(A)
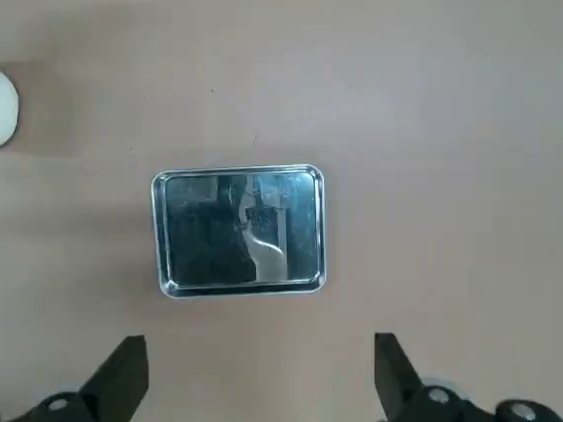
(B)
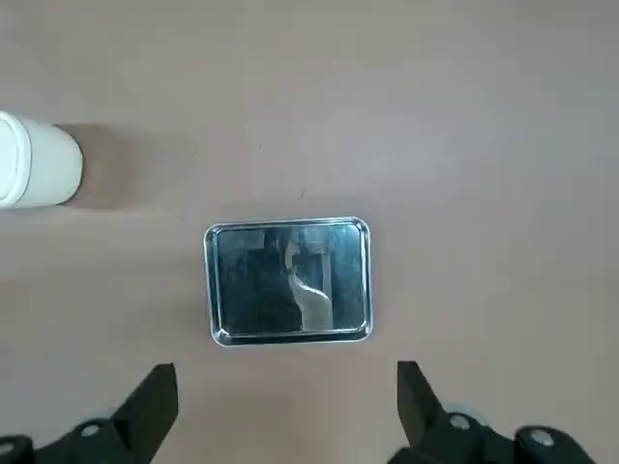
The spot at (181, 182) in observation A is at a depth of 23.7 inches.
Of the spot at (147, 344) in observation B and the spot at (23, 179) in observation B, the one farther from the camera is the spot at (147, 344) in observation B.
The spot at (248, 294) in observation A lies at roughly 25.0 inches from the camera.
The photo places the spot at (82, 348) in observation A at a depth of 25.6 inches.
